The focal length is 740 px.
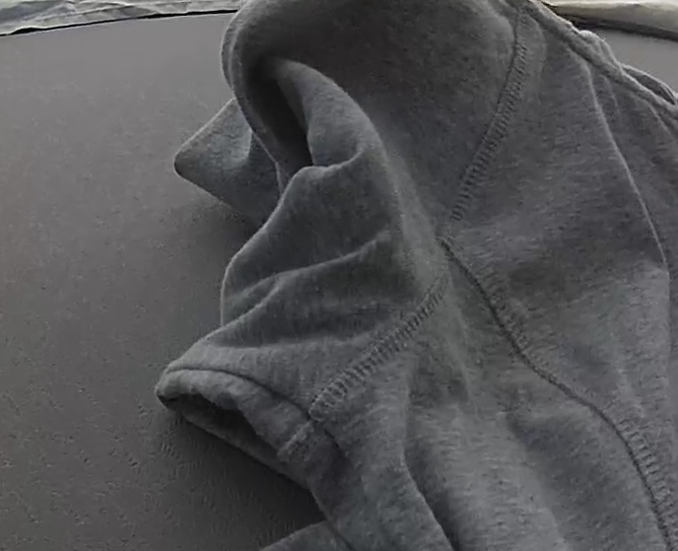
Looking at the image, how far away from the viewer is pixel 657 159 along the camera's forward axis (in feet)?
0.835

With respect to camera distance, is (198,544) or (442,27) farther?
(442,27)

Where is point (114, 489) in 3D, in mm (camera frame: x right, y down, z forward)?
(-63, 58, 192)

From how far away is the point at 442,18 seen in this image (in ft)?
0.742

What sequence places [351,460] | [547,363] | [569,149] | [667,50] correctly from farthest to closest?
[667,50] → [569,149] → [547,363] → [351,460]

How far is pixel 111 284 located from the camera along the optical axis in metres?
0.262

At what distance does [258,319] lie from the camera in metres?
0.183

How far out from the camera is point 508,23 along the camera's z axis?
0.242m

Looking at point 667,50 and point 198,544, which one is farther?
point 667,50

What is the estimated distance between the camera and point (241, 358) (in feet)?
0.584

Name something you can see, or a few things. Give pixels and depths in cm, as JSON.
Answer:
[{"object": "grey zip-front fleece hoodie", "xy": [591, 332], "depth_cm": 21.6}]

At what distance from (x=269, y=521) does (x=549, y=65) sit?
177 millimetres

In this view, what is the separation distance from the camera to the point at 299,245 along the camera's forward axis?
0.191m

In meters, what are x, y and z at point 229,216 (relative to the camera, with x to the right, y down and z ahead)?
(-0.044, -0.025, 0.297)

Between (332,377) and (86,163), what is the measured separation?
8.55 inches

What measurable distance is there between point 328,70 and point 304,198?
0.053 m

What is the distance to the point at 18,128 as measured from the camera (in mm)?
371

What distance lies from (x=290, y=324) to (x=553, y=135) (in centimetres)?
11.7
